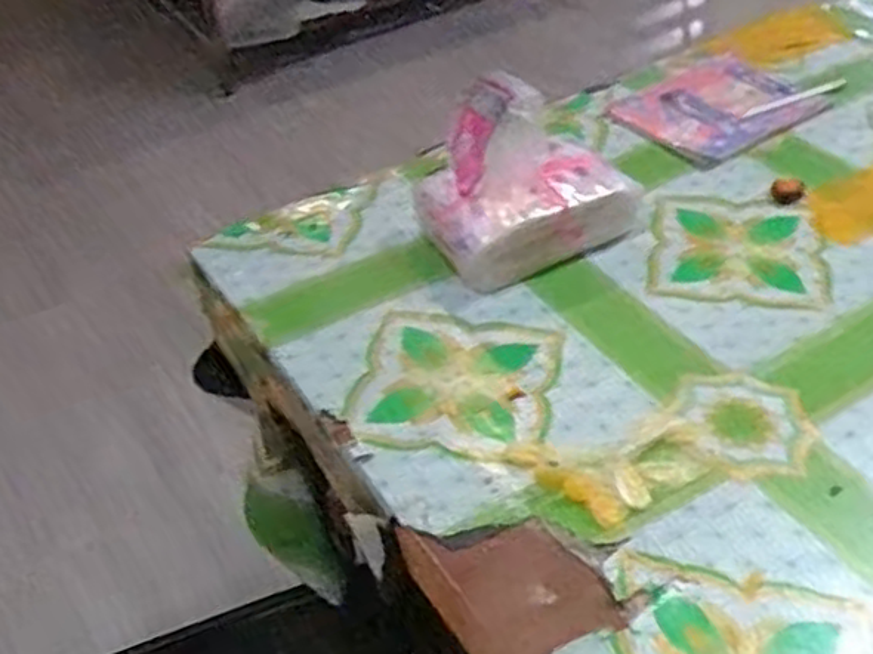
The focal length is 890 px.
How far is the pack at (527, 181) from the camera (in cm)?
77.2
